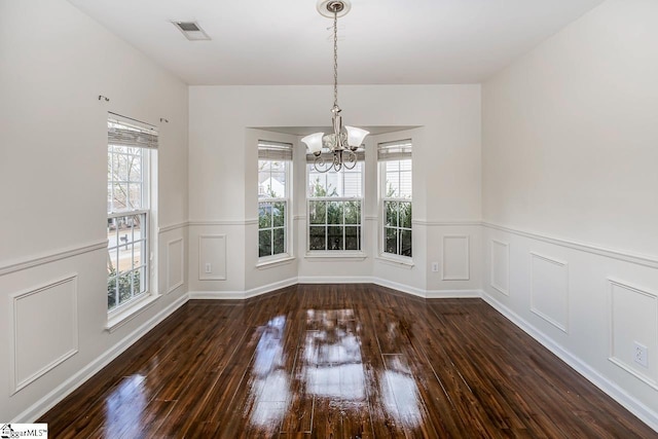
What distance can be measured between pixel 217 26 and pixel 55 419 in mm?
2934

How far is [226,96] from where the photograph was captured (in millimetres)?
4266

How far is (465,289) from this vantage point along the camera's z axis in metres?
4.37

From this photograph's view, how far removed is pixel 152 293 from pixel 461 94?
4.26 m

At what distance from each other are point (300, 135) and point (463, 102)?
2.16 metres

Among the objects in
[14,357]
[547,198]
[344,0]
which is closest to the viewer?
[14,357]

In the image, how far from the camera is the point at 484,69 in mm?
3727

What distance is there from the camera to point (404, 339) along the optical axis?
313cm

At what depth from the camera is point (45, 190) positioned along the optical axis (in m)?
2.15

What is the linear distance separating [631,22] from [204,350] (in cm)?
389

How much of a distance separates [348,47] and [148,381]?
3186mm

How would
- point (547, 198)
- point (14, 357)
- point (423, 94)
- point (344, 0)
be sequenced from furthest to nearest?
point (423, 94) → point (547, 198) → point (344, 0) → point (14, 357)

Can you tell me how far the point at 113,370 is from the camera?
8.55 feet

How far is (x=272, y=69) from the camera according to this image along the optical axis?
12.1 ft

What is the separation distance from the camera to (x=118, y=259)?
3.06 meters

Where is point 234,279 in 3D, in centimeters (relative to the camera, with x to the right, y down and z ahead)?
(-121, 76, 437)

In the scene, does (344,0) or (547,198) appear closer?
(344,0)

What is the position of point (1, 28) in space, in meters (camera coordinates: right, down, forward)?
(-1.78, -1.04, 1.86)

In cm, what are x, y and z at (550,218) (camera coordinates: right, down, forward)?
(194, -1, 299)

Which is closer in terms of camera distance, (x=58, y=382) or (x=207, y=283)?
(x=58, y=382)

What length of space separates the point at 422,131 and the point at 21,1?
378cm

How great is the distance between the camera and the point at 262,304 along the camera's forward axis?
4113 millimetres
